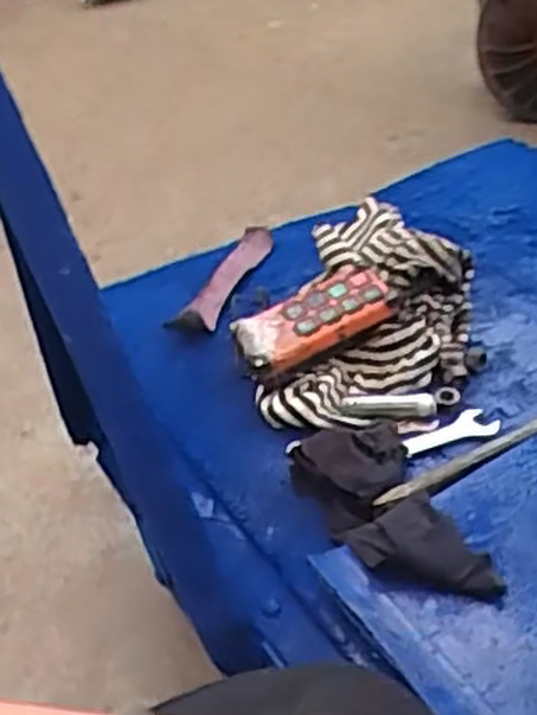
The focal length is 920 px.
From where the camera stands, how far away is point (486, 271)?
1.05 meters

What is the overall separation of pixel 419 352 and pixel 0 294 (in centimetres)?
84.8

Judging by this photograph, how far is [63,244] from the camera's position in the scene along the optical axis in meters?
0.68

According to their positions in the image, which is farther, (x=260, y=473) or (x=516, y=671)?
(x=260, y=473)

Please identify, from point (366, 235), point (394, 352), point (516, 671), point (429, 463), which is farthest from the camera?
point (366, 235)

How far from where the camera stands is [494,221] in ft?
3.70

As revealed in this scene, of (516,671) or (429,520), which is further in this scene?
(429,520)

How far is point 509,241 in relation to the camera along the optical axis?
109.9cm

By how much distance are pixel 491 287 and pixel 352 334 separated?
0.714 ft

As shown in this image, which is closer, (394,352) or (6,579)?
(394,352)

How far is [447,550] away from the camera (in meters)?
0.71

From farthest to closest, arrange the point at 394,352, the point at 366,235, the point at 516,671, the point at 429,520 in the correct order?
the point at 366,235 → the point at 394,352 → the point at 429,520 → the point at 516,671

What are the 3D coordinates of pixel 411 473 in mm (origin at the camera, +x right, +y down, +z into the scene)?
(123, 101, 782)

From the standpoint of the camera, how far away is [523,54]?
1.81m

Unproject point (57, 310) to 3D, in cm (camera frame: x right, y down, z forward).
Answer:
(-15.5, -3.3, 69.2)

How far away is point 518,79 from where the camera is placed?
1833 mm

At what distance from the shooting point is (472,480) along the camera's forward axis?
75.7 cm

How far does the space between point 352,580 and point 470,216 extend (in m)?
0.59

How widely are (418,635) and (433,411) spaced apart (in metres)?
0.26

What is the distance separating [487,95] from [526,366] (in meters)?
1.09

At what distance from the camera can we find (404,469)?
0.78m

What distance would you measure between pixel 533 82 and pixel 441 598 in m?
1.41

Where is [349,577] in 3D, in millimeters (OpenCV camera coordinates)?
(63, 171, 696)
